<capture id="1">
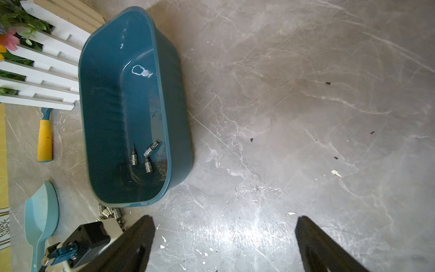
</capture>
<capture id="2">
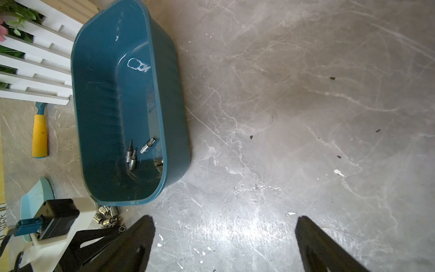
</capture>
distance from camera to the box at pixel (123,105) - 286 mm
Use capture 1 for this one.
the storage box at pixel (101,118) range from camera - 264 mm
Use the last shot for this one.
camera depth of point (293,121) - 184 mm
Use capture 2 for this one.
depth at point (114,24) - 226 mm
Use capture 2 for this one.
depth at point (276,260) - 191 mm
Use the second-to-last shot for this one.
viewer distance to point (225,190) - 224 mm
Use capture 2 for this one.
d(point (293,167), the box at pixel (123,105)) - 303 mm
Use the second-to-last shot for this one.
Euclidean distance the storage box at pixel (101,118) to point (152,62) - 126 mm
